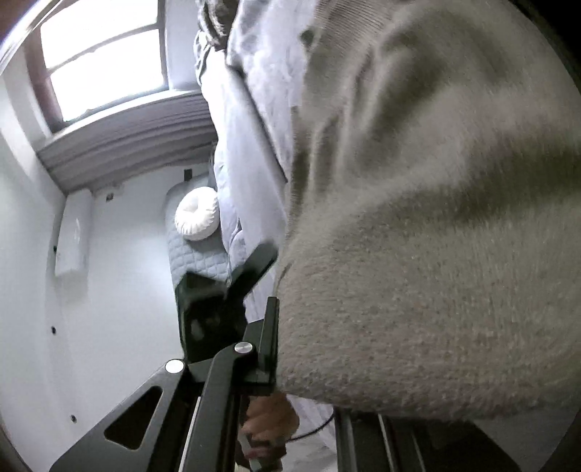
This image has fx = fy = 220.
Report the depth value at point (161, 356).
About 53 in from the camera.
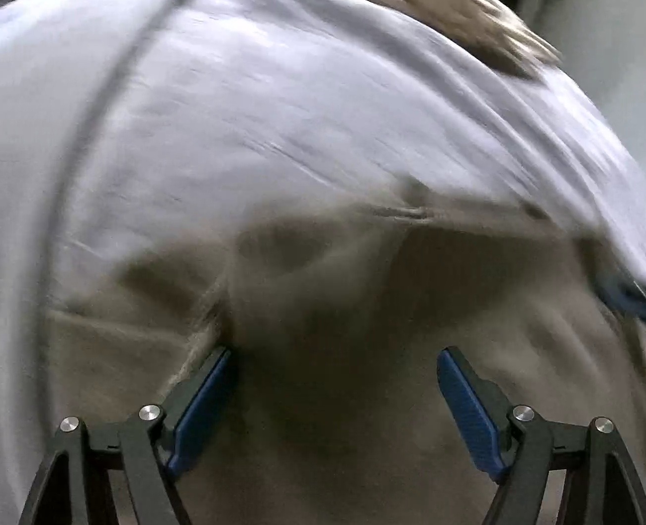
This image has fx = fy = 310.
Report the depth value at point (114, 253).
About 5 in from the camera.
